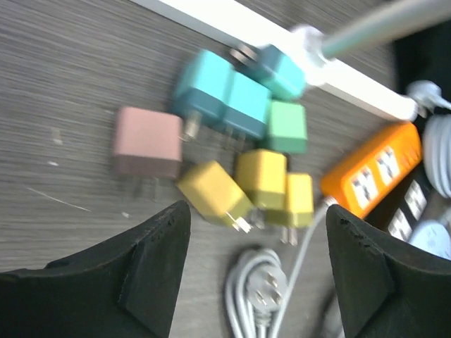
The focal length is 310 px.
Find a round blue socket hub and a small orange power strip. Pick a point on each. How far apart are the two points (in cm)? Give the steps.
Round blue socket hub: pixel (430, 237), depth ~ 38.5 cm
Small orange power strip: pixel (360, 181), depth ~ 31.5 cm
Offset across the image ~ 13.6 cm
Depth offset = 38.5 - 31.5 = 7.0 cm
Total distance = sqrt(offset across the image**2 + depth offset**2) = sqrt(13.6**2 + 7.0**2) = 15.3 cm
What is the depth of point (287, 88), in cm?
25.4
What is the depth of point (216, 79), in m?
0.213
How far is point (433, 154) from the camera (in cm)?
37.2
